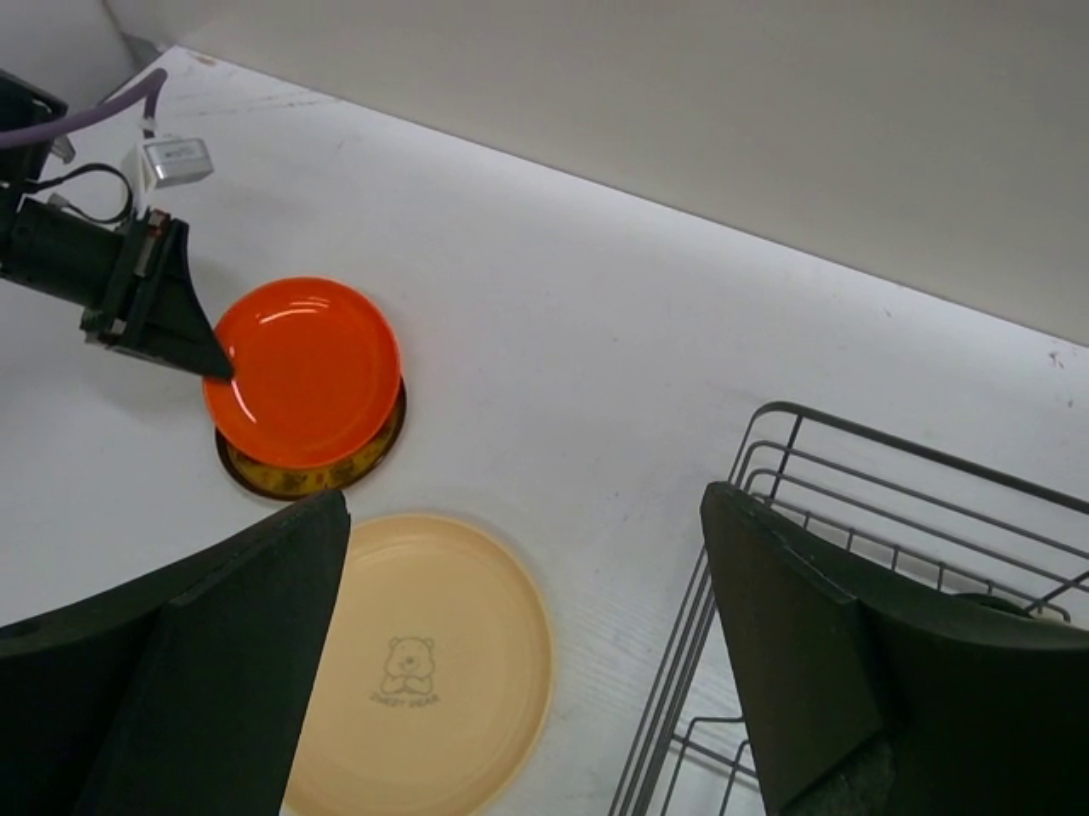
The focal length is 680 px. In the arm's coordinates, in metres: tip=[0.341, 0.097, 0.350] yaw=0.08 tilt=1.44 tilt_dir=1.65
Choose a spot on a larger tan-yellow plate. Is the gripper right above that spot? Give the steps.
Larger tan-yellow plate: at (426, 680)
Where the gripper would land: (557, 719)
Gap right in the image: about -0.085 m
Gap up in the image: about 0.024 m
Image right, in the arm's axes = (cos(yaw), sin(yaw)) = (cos(0.08), sin(0.08)) = (0.997, 0.080)
Image up, in the arm's axes = (-sin(yaw), cos(yaw)) = (-0.080, 0.997)
Move = gap right * image right + gap up * image up = -0.085 * (0.997, 0.080) + 0.024 * (-0.080, 0.997) = (-0.087, 0.017) m
Goal = tip + move = (0.341, 0.097) + (-0.087, 0.017) = (0.254, 0.114) m
Distance to move = sqrt((-0.087)^2 + 0.017^2) = 0.089 m
Lined up (within 0.02 m)? 0.089 >= 0.02, so no
